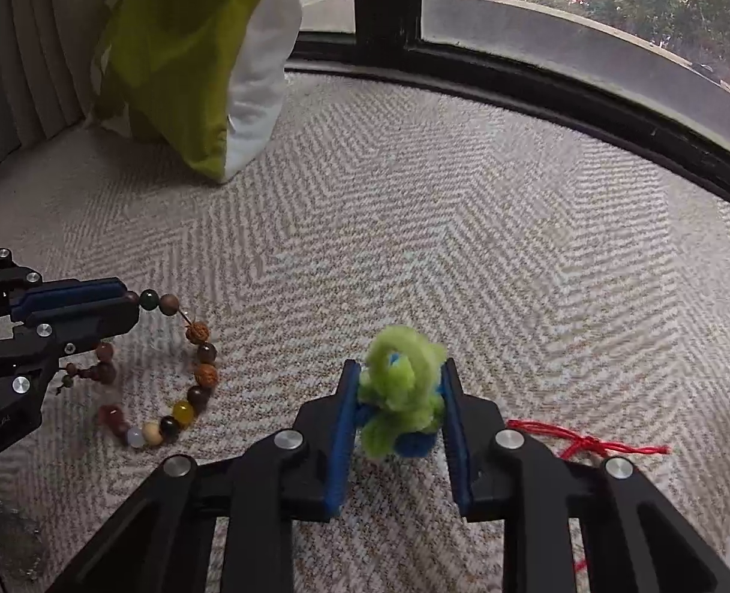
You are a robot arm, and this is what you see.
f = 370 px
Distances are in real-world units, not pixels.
Please determine how far apart pixel (341, 442) and pixel (210, 236) are.

17.7 centimetres

Pixel (436, 369) — depth?

9.7 centimetres

What's the distance from my viewpoint to pixel (341, 442)?

8.0 centimetres

Depth estimate for pixel (309, 51), please.

38.4 centimetres

